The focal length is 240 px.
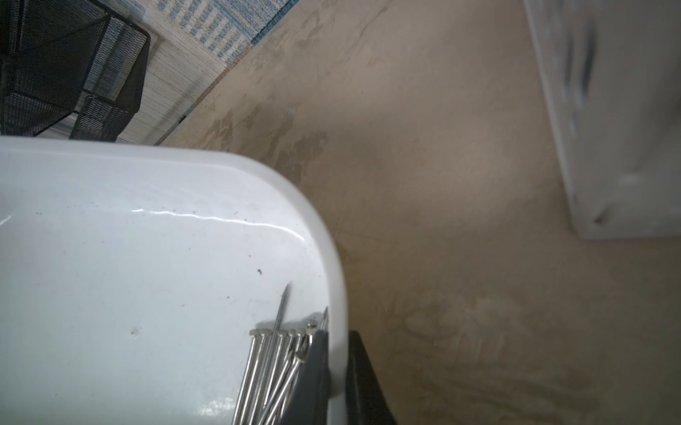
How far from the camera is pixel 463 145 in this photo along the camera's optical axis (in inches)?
4.49

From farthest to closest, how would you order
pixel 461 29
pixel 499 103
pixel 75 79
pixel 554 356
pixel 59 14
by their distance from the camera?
pixel 75 79
pixel 59 14
pixel 461 29
pixel 499 103
pixel 554 356

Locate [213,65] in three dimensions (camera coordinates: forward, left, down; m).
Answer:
(0.403, 0.207, -0.229)

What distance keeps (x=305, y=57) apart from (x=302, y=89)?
0.112 feet

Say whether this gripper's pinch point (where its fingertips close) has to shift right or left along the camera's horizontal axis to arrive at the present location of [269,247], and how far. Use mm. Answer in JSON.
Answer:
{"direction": "left", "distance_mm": 39}

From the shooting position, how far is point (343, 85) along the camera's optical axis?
18.1cm

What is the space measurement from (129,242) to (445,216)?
0.184 m

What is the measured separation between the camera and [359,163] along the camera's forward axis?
15.3 centimetres

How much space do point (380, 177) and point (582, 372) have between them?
0.346 feet

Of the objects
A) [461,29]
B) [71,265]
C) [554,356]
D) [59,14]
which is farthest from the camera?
[59,14]

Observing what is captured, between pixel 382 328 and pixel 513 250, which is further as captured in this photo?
pixel 382 328

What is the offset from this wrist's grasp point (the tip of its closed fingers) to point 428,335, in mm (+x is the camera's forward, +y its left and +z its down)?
(9, -40, 0)

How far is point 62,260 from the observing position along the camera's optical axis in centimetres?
15.4

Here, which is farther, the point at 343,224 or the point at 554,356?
the point at 343,224

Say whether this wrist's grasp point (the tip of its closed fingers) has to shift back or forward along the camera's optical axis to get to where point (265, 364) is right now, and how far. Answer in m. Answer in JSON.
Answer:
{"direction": "forward", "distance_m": 0.040}

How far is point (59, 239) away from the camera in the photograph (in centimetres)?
15.1

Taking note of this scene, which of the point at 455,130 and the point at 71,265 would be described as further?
the point at 71,265

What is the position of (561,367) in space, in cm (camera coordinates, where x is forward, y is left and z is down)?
(7.7, -7.3, 4.7)

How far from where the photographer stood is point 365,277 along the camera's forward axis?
0.130 m

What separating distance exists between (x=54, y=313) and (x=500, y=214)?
262 mm

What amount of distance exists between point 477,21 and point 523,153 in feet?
0.250

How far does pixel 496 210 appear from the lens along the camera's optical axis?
0.099 m

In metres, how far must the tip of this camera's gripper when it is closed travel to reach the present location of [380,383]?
0.036

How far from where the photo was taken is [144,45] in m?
0.352

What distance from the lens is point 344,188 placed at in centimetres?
15.6

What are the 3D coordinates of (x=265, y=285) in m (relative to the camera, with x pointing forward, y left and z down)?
(0.141, 0.042, 0.042)

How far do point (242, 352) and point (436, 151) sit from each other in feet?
0.498
